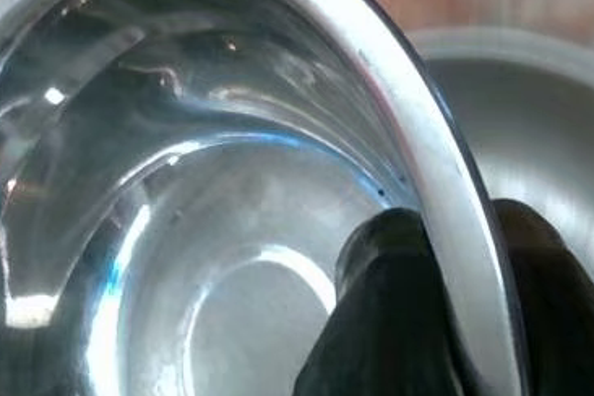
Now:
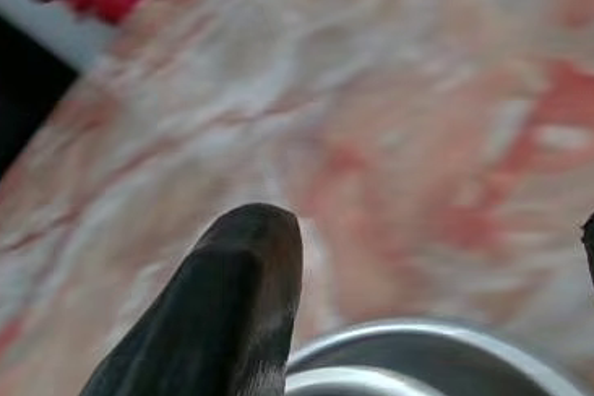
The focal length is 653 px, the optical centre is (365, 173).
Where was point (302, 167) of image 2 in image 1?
out of view
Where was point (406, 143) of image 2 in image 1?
out of view
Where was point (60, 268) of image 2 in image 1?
hidden
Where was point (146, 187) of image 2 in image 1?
out of view
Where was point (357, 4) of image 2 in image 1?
out of view
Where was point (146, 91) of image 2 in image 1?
out of view
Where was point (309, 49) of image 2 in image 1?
out of view
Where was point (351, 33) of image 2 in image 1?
out of view
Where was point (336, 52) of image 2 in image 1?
out of view
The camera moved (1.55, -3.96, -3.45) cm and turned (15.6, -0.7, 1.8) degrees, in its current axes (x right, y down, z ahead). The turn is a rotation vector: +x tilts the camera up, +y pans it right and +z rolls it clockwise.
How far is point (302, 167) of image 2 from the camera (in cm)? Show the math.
In image 1: out of view, so can't triangulate
Depth: about 35.7 cm
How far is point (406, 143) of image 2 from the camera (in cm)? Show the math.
In image 1: out of view, so can't triangulate
Depth: about 31.0 cm
